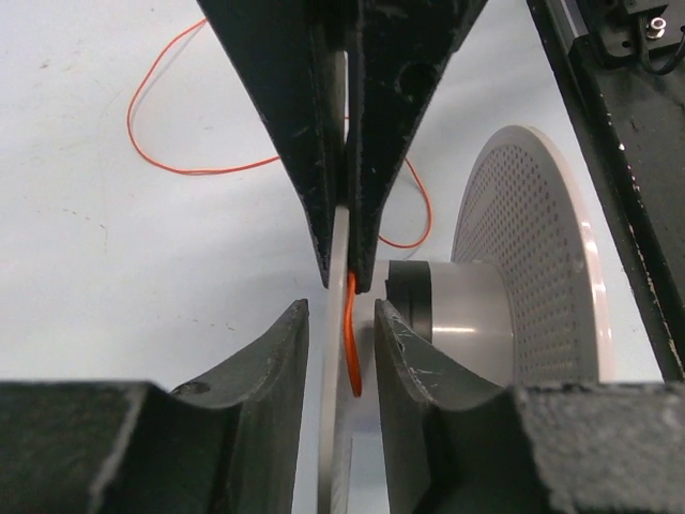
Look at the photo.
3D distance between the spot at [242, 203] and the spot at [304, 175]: 253 millimetres
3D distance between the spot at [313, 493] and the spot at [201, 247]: 204 millimetres
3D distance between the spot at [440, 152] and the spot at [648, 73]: 162 millimetres
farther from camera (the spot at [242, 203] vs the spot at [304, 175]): The spot at [242, 203]
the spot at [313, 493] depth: 280 millimetres
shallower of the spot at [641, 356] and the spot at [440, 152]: The spot at [641, 356]
